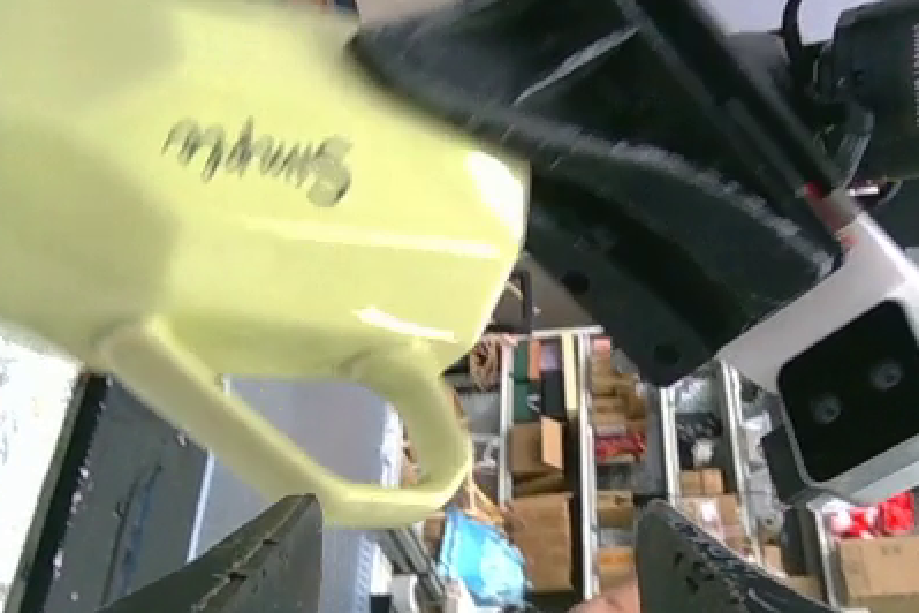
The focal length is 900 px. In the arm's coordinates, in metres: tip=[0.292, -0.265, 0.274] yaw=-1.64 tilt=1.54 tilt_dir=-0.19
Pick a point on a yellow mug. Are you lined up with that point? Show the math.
Yellow mug: pixel (137, 162)
Where the gripper would land, going straight down: left of the image
Gap right in the image ≈ -0.045 m, ignoring height (the point only appears right of the landing spot because of the viewpoint)
Gap up in the image ≈ 0.046 m
Image right, in the arm's axes = (cos(yaw), sin(yaw)) = (cos(-1.64), sin(-1.64)) = (-0.069, -0.998)
Image up, in the arm's axes = (-sin(yaw), cos(yaw)) = (0.998, -0.069)
Move = gap right × image right + gap up × image up = -0.045 × (-0.069, -0.998) + 0.046 × (0.998, -0.069) = (0.049, 0.042) m
New position = tip + move = (0.292, -0.265) + (0.049, 0.042) = (0.341, -0.223) m
Distance to move = √(0.049² + 0.042²) = 0.065 m
Lined up (within 0.02 m)? 0.065 ≥ 0.02, so no
